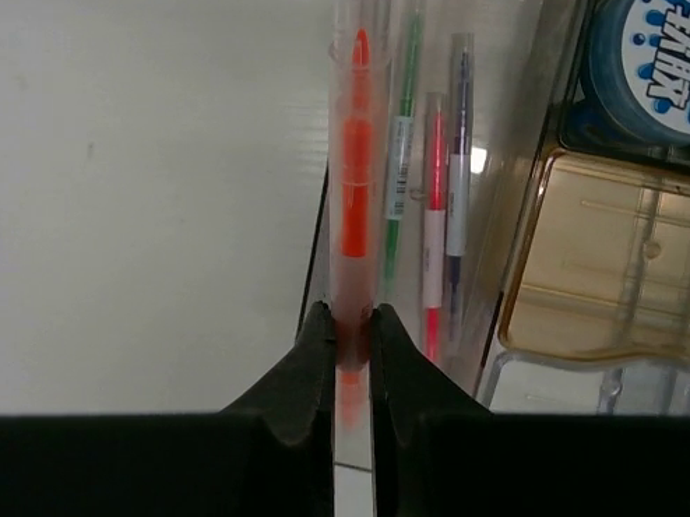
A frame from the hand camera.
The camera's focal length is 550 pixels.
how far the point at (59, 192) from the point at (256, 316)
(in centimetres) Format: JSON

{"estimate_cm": 11.9}

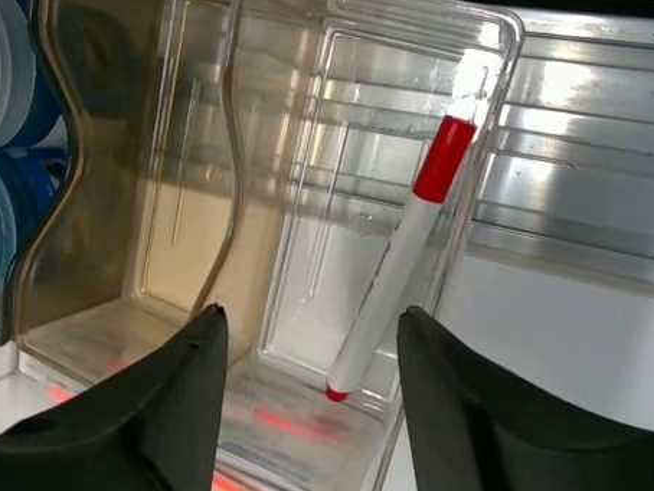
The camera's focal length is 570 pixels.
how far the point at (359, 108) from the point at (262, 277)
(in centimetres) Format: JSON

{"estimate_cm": 8.6}

